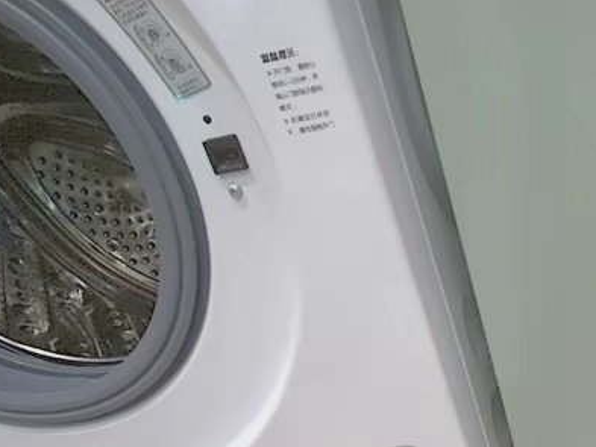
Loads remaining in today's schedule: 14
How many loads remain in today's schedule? 14 loads
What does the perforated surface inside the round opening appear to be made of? It appears to be made of shiny metal.
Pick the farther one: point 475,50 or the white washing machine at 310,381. white washing machine at 310,381
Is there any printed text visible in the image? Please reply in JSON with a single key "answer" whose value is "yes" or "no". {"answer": "yes"}
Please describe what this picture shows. The picture shows a tilted close-up of the front of a white front-loading washing machine, with its drum exposed on the left and a plain pale green surface on the right.
